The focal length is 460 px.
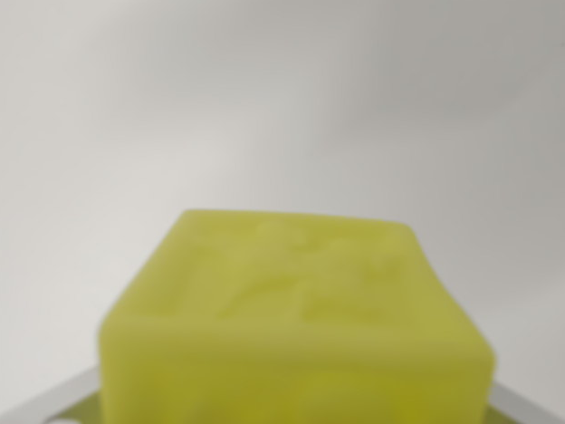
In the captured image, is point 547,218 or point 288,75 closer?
point 288,75

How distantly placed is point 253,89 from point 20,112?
10.4cm

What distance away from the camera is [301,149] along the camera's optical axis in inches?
8.38

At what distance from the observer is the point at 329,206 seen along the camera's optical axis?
0.728 ft

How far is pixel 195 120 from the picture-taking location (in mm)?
209

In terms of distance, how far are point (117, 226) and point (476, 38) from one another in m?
0.185

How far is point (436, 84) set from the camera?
0.669 feet

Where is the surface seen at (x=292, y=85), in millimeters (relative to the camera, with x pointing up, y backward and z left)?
(56, -204, -4)

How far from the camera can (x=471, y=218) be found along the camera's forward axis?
224 millimetres

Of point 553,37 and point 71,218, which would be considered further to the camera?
point 71,218

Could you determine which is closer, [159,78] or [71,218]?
[159,78]

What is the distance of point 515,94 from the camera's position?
20.5 cm

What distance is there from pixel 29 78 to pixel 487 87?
201 millimetres

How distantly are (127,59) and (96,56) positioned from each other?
0.043 ft

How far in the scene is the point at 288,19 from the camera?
195 millimetres

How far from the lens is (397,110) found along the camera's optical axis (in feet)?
0.680

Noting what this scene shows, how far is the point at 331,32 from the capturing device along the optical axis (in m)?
0.197

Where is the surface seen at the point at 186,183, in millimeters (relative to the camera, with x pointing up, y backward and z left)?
(14, -218, 46)

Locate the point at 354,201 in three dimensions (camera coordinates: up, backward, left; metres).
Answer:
(0.005, -0.221, -0.035)

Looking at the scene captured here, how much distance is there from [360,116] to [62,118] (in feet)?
0.439

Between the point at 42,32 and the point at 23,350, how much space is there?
6.38 inches
